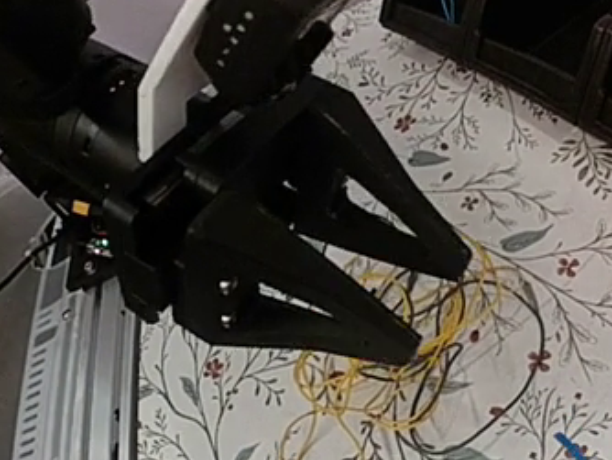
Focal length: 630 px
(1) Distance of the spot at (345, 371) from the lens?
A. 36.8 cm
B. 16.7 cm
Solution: A. 36.8 cm
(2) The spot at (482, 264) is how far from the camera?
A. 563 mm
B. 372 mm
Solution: B. 372 mm
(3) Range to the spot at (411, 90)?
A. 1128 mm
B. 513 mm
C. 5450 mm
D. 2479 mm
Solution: B. 513 mm
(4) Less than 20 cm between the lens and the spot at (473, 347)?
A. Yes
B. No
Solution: B. No
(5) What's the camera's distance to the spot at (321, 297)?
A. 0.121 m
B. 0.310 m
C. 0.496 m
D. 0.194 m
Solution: D. 0.194 m
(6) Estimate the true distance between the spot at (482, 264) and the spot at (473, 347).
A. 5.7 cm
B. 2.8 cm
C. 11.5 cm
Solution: A. 5.7 cm
